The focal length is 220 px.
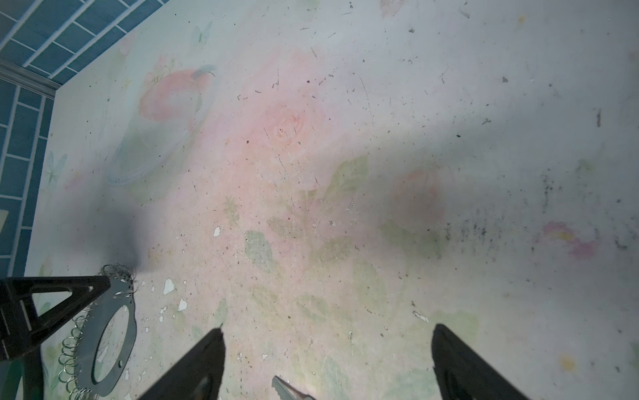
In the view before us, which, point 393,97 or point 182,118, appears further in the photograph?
point 182,118

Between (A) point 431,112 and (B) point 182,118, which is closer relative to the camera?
(A) point 431,112

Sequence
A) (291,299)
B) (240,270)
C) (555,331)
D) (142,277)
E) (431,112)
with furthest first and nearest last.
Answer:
(142,277)
(240,270)
(291,299)
(431,112)
(555,331)

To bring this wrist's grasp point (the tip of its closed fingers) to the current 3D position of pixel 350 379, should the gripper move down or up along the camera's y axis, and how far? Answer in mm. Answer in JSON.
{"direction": "down", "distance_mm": 78}

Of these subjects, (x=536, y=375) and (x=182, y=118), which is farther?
(x=182, y=118)

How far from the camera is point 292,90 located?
25.3cm

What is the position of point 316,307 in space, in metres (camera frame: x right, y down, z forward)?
(-0.006, 0.084, 0.202)

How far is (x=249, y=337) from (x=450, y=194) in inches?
8.79

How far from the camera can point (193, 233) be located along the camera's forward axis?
28.3cm

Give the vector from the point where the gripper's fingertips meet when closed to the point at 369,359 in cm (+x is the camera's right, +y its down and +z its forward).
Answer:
(3.6, 6.1, 8.2)

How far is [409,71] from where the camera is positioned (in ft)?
0.66

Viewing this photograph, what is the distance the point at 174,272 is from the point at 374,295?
0.832ft

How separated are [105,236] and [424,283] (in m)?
0.48

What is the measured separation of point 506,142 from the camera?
0.16 m

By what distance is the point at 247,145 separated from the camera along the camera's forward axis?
0.27 m

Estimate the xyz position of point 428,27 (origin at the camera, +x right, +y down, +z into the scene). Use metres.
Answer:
(0.094, -0.149, 0.199)

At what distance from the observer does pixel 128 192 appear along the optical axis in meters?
0.36

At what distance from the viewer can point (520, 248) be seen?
0.15 meters

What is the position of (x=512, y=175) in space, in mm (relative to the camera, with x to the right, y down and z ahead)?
(133, -21, 157)

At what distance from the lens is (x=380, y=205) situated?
0.19 metres

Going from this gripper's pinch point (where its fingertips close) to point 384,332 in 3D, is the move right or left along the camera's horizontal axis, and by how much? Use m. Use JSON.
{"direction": "right", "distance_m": 0.048}

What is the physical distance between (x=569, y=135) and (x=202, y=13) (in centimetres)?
47.4

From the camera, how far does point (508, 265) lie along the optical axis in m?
0.15

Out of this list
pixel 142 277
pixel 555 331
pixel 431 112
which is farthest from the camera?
pixel 142 277

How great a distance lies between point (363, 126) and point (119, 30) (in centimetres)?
59.2

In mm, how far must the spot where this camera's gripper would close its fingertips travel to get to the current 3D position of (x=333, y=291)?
104
